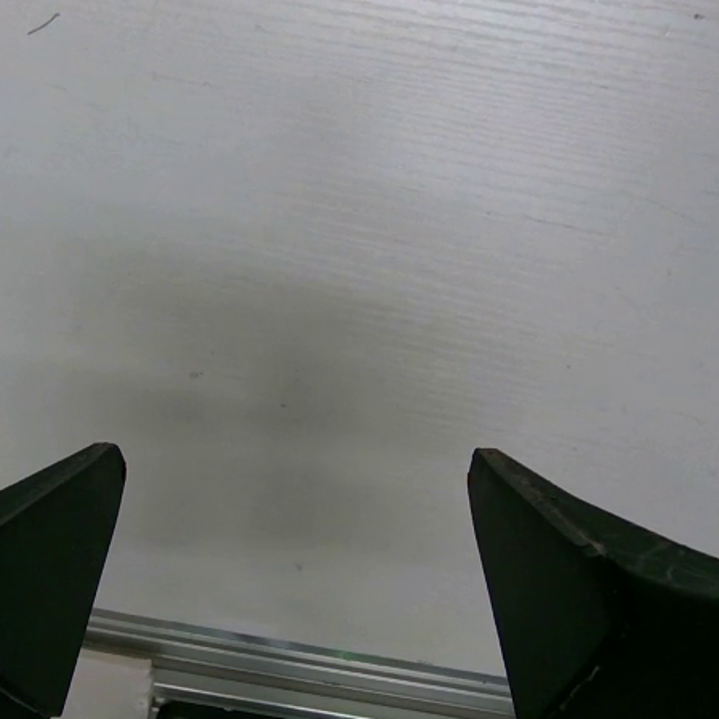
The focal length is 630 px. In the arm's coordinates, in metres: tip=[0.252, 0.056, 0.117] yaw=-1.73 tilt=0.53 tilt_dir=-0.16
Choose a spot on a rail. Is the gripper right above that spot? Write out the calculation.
Rail: at (327, 687)
Going straight down, the gripper lands at: (305, 334)
Gap right in the picture ≈ 0.009 m
Gap up in the picture ≈ -0.191 m
Picture right, in the arm's axes = (cos(yaw), sin(yaw)) = (cos(-1.73), sin(-1.73)) = (-0.159, -0.987)
Picture up, in the arm's axes = (-sin(yaw), cos(yaw)) = (0.987, -0.159)
Move = gap right × picture right + gap up × picture up = 0.009 × (-0.159, -0.987) + (-0.191) × (0.987, -0.159) = (-0.190, 0.021) m
Goal = tip + move = (0.252, 0.056) + (-0.190, 0.021) = (0.062, 0.077) m
Length of the move = √((-0.190)² + 0.021²) = 0.191 m
Lined up (within 0.02 m)? 0.191 ≥ 0.02, so no
